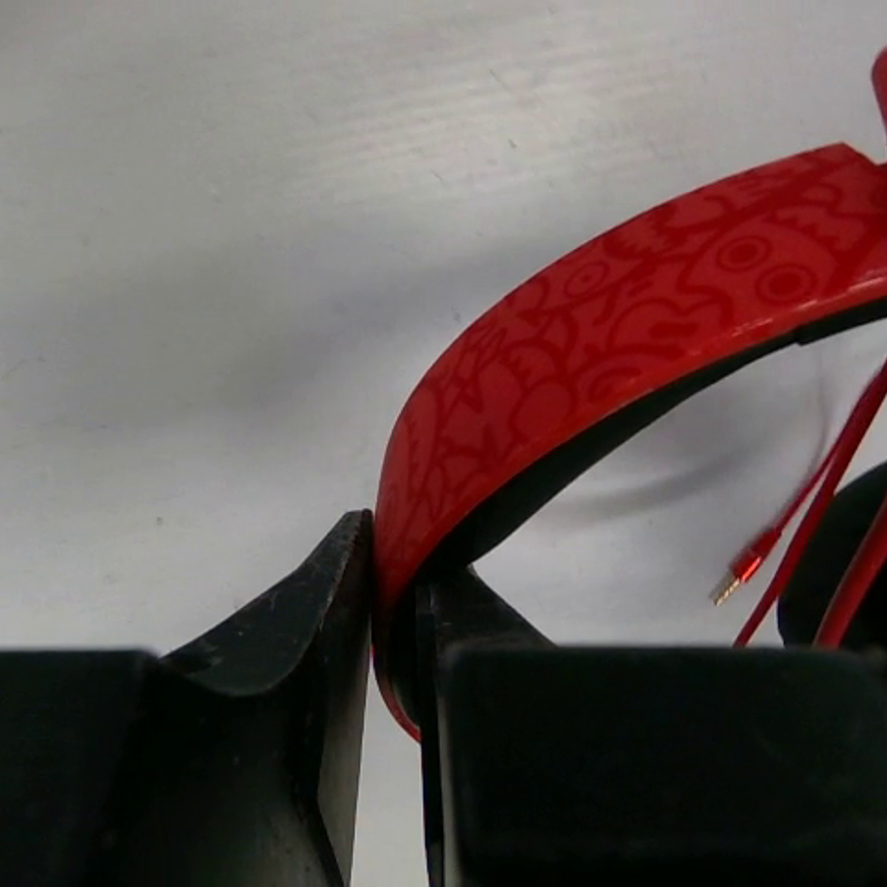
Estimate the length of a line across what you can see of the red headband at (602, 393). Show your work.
Real size ≈ 8.2 cm
Edge pixels: (380, 581), (875, 164)
Size in the image = √((875 - 380)² + (581 - 164)²) = 647 px
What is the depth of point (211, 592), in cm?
28.1
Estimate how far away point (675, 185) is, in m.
0.246
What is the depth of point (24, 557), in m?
0.271
